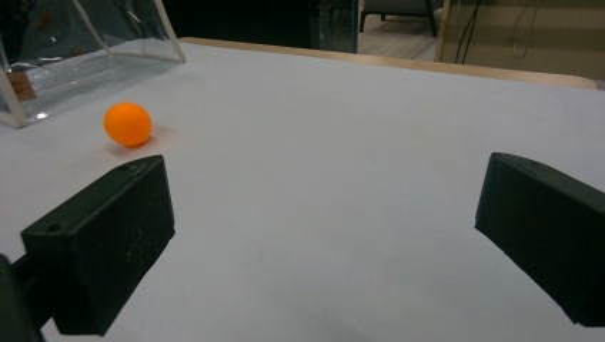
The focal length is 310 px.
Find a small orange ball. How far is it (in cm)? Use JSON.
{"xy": [129, 124], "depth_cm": 27.8}
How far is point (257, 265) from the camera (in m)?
0.174
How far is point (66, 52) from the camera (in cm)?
55.5
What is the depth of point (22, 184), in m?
0.258
